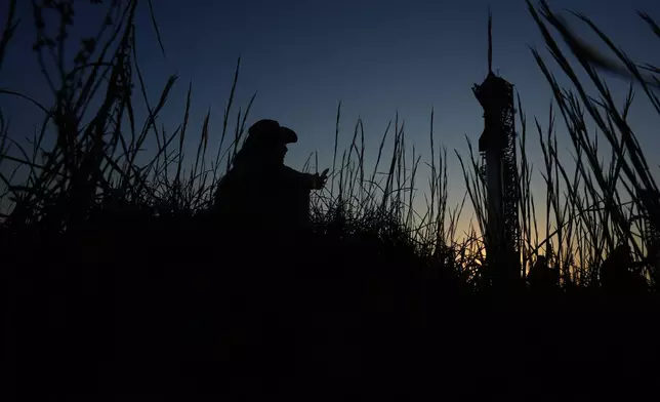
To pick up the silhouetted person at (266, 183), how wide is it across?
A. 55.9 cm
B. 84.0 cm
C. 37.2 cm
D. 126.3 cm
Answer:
A
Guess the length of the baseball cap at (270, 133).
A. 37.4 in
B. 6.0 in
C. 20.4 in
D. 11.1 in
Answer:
D
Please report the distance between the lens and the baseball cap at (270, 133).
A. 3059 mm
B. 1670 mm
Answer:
A
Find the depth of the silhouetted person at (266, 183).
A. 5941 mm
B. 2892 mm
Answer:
B
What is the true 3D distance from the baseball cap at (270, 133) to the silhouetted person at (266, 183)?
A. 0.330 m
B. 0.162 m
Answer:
A
